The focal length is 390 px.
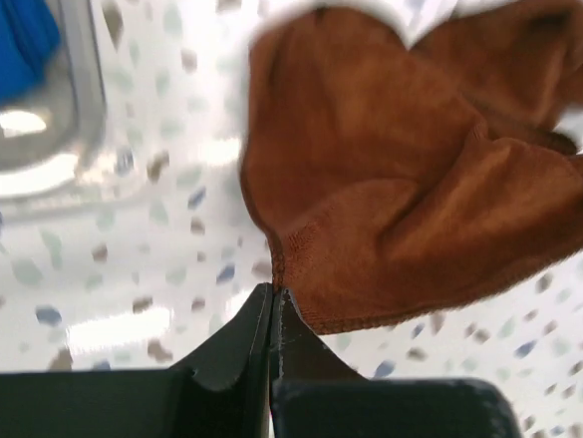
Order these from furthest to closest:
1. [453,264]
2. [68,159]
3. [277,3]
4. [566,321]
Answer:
[566,321] → [277,3] → [68,159] → [453,264]

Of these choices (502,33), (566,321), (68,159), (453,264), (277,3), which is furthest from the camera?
(566,321)

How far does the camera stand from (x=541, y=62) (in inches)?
11.63

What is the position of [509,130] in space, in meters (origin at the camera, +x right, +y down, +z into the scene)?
(0.164, -0.067, 0.290)

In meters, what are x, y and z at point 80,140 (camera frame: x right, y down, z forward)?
(-0.139, -0.052, 0.256)

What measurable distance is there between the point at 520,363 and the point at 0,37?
44.8 cm

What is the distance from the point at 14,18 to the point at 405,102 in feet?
0.80

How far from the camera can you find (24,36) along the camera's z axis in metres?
0.23

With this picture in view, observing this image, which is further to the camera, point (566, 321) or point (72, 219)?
point (566, 321)

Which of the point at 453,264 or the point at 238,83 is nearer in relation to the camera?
the point at 453,264

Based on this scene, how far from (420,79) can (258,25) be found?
119 mm

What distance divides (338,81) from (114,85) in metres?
0.15

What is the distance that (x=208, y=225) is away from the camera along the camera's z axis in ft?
0.91

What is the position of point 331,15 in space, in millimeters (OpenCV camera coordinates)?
(29, -147, 282)

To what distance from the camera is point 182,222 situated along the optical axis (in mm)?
272

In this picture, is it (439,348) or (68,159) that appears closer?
(68,159)

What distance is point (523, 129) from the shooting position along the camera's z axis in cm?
29.6

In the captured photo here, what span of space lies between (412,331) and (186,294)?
0.18 m

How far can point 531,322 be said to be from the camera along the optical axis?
1.101 feet

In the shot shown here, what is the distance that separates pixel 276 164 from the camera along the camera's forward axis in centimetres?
25.7

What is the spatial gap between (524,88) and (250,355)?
0.32m

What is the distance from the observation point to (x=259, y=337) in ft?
0.30

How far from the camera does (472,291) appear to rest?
0.24 meters
